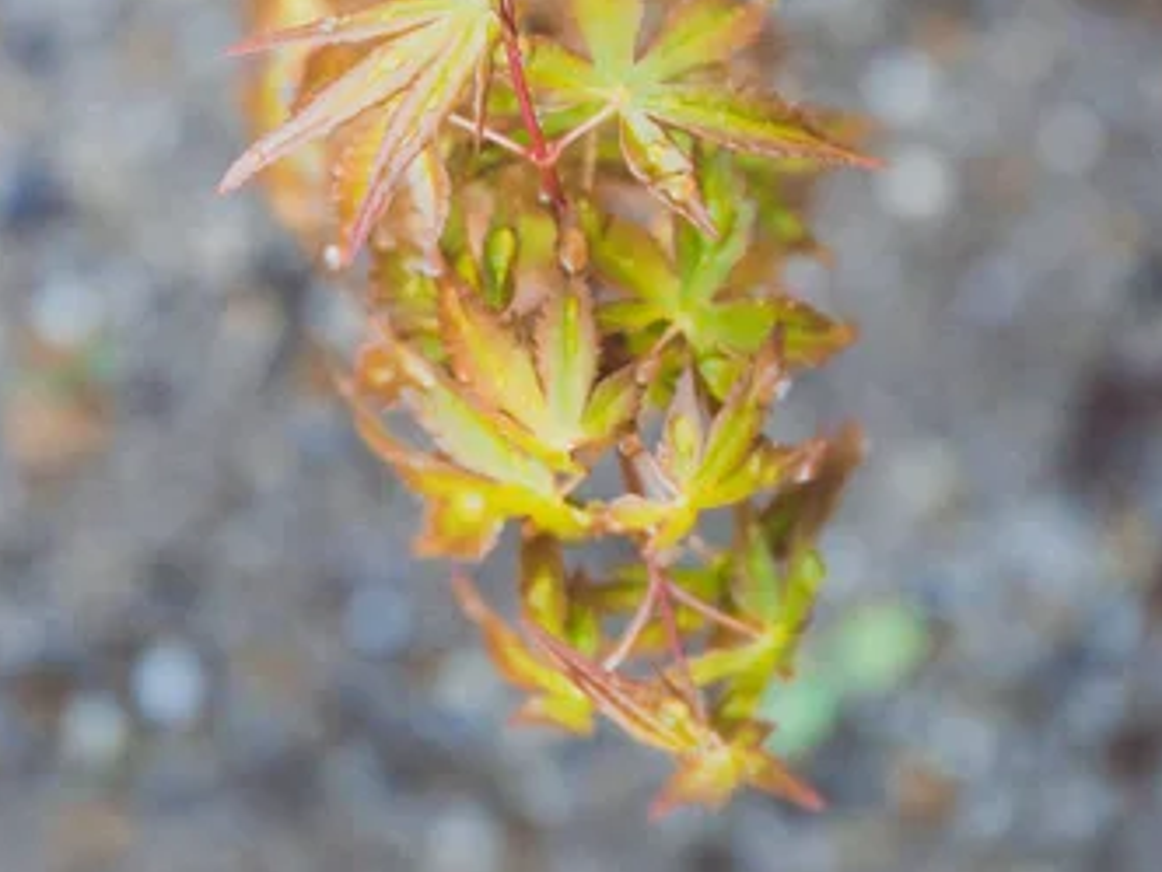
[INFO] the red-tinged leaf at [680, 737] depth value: 0.412 m
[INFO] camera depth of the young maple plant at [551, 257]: 0.415 m
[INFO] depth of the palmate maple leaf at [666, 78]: 0.405 m
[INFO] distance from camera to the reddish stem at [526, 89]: 0.383 m
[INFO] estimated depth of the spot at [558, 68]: 0.402 m
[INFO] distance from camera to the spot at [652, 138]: 0.393 m
